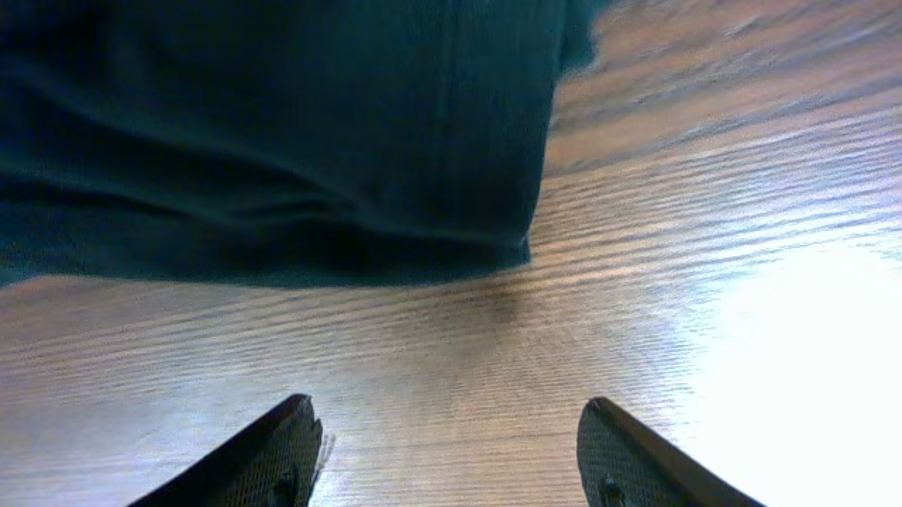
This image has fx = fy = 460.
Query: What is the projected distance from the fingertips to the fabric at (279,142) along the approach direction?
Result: I'd say 5.2 cm.
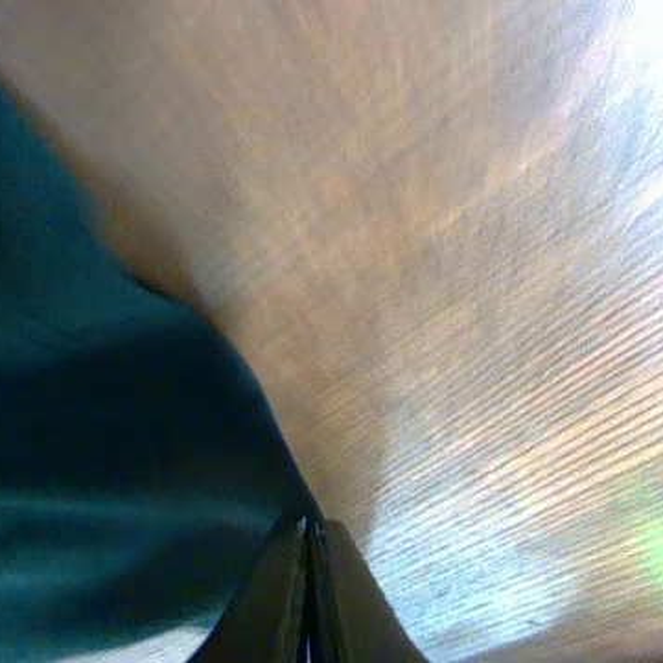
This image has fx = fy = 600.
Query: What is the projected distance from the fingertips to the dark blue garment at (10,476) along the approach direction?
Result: I'd say 2.8 cm.
